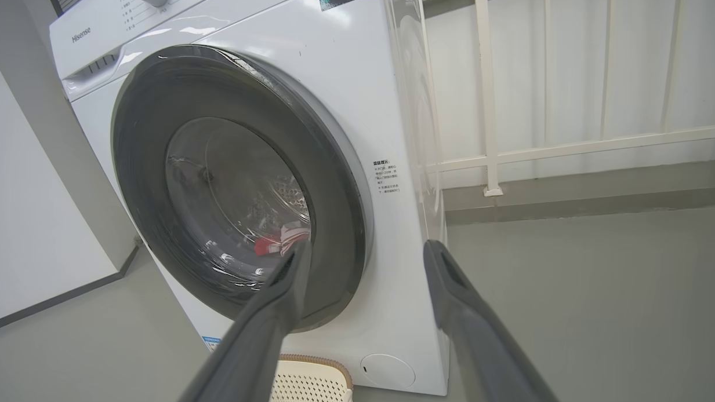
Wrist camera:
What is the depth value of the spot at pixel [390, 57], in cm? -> 30.7cm
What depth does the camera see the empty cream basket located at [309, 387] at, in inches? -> 20.5in
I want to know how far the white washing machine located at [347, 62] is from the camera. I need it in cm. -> 32.1cm
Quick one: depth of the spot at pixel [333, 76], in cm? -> 33.1cm
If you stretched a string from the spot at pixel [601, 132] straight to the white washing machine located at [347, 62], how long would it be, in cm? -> 98.8cm
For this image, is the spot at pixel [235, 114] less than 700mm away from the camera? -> yes
